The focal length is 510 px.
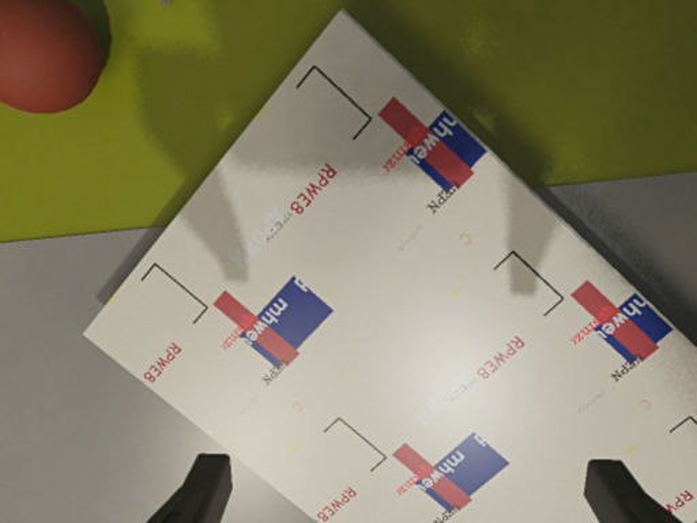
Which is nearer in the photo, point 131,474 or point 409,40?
point 409,40

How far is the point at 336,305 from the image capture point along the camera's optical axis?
18.3 cm

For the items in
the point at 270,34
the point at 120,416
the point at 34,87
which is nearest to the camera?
the point at 34,87

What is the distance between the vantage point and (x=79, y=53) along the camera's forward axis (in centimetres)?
16.0

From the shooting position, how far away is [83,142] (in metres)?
0.193

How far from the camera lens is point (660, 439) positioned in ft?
0.609

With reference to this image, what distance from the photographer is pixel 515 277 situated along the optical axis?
17.5cm

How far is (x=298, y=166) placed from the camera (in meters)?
0.171

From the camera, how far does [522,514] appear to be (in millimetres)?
199

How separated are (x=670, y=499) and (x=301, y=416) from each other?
141 mm

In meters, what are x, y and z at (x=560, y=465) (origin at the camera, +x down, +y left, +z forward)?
(0.076, -0.079, 0.192)

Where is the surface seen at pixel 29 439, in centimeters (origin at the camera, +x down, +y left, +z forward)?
(7.9, 14.3, 23.0)

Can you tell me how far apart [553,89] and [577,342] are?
0.087m

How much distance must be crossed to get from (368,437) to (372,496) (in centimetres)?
2.6

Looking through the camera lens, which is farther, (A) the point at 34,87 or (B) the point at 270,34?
(B) the point at 270,34

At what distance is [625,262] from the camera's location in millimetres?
187

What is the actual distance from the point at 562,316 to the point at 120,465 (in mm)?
197
